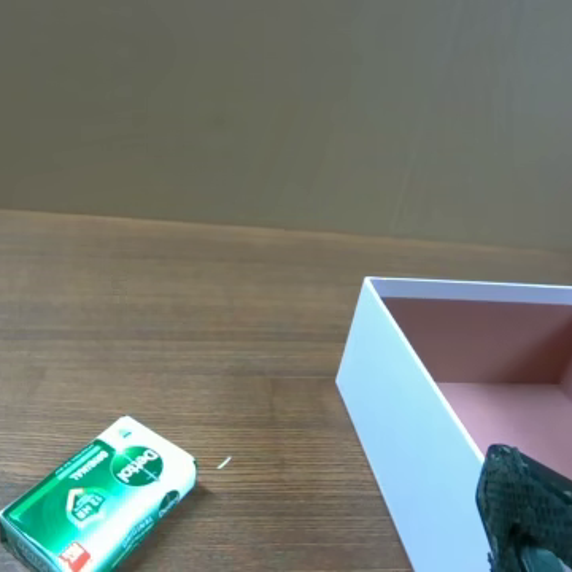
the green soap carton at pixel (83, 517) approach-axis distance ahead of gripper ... 100 mm
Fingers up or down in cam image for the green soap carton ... down
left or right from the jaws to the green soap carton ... left
